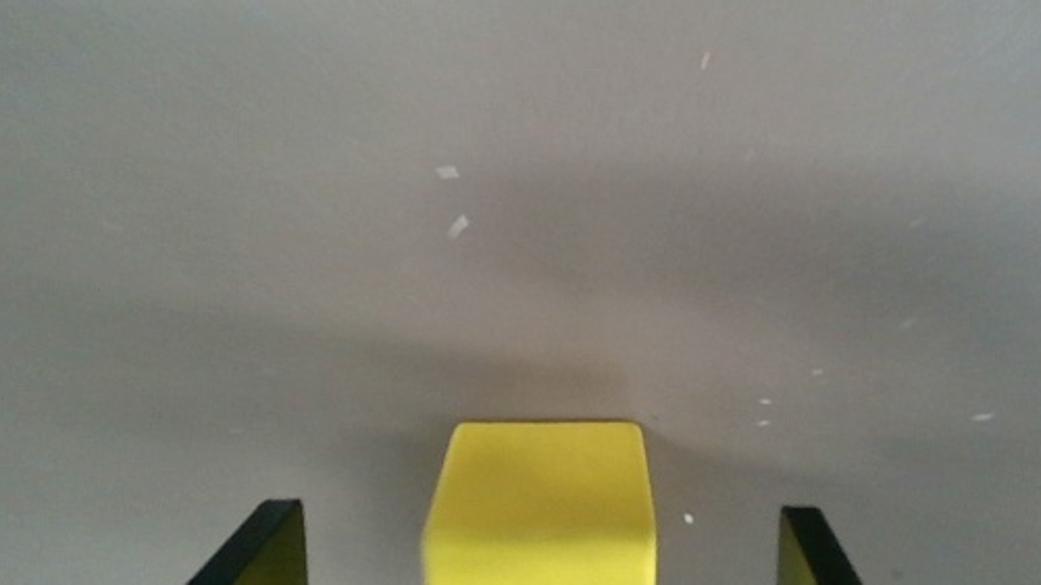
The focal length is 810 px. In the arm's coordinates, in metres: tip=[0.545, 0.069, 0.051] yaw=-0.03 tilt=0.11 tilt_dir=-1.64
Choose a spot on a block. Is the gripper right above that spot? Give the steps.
Block: at (540, 561)
Going straight down, the gripper lands at: (550, 514)
Error right in the image: about -0.002 m
Error up in the image: about -0.006 m
Image right, in the arm's axes = (cos(yaw), sin(yaw)) = (cos(-0.03), sin(-0.03)) = (1.000, -0.030)
Image up, in the arm's axes = (-sin(yaw), cos(yaw)) = (0.030, 1.000)
Move = error right * image right + error up * image up = -0.002 * (1.000, -0.030) + (-0.006) * (0.030, 1.000) = (-0.002, -0.006) m
Goal = tip + move = (0.545, 0.069) + (-0.002, -0.006) = (0.543, 0.063) m
Distance to move = sqrt((-0.002)^2 + (-0.006)^2) = 0.006 m
Lined up (within 0.02 m)? 0.006 < 0.02, so yes
